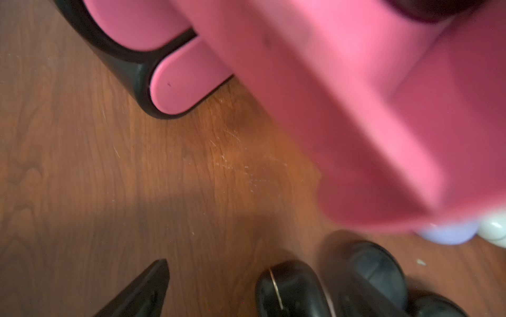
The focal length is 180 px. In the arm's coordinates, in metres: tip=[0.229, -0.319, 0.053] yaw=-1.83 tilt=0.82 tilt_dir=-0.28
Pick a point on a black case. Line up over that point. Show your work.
Black case: pixel (286, 291)
Going straight down, the gripper lands at: (248, 252)
Error right in the image ≈ 0.025 m
Error up in the image ≈ -0.019 m
Image right, in the arm's axes = (cos(yaw), sin(yaw)) = (cos(-1.83), sin(-1.83)) = (-0.256, -0.967)
Image up, in the arm's axes = (-sin(yaw), cos(yaw)) = (0.967, -0.256)
Move = error right × image right + error up × image up = 0.025 × (-0.256, -0.967) + (-0.019) × (0.967, -0.256) = (-0.025, -0.019) m
Goal = tip + move = (0.229, -0.319) + (-0.025, -0.019) = (0.204, -0.338) m
Length of the move = √((-0.025)² + (-0.019)²) = 0.031 m
Already lined up (within 0.02 m)? 0.031 ≥ 0.02, so no
